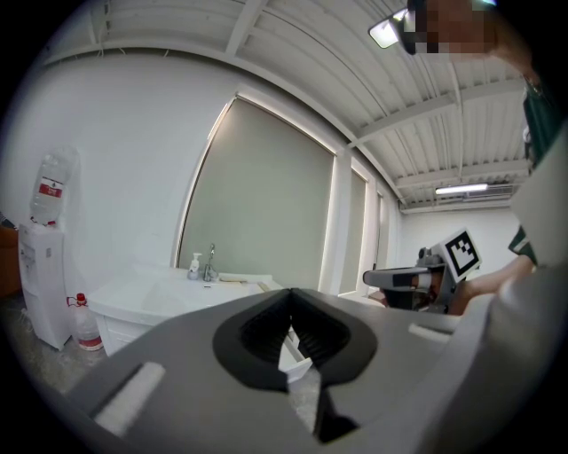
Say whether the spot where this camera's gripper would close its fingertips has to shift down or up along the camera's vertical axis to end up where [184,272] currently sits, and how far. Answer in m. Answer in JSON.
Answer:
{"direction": "down", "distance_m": 0.238}

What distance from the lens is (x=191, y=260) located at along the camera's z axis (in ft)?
2.878

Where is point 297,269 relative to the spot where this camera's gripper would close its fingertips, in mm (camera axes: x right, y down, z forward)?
(118, 413, 1318)

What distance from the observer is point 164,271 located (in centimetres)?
63.1

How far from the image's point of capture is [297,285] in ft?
4.690

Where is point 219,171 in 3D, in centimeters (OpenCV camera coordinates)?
(-55.8, -46.4, 100.6)

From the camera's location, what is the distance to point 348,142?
5.858ft

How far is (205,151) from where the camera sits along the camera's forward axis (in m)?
0.931

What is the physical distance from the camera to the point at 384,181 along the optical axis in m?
2.551

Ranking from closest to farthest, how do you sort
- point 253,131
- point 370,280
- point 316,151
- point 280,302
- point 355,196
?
point 280,302, point 370,280, point 253,131, point 316,151, point 355,196

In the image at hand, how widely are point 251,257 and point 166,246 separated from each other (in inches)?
26.28

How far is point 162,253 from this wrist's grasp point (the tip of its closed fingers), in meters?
0.959

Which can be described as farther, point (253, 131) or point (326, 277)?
point (326, 277)

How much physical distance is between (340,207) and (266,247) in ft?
3.491

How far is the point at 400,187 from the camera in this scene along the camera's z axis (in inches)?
98.25

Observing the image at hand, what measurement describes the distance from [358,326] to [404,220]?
4910 millimetres

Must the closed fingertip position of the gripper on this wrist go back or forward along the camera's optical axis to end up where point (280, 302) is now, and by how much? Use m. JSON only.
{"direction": "back", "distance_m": 0.030}

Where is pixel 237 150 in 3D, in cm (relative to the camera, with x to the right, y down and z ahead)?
(-44.7, -70.1, 108.4)

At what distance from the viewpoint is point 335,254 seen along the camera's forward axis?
61.64 inches

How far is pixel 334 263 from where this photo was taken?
1555 mm

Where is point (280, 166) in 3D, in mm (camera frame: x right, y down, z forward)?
(-66, -635, 1324)

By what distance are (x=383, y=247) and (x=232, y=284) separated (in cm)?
313.0

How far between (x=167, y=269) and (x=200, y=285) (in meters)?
0.244

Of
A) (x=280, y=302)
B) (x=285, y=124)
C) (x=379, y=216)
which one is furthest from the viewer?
(x=379, y=216)

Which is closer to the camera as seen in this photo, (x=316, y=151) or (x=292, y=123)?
(x=292, y=123)

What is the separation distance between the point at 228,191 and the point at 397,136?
2.513 m

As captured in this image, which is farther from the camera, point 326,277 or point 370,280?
point 326,277
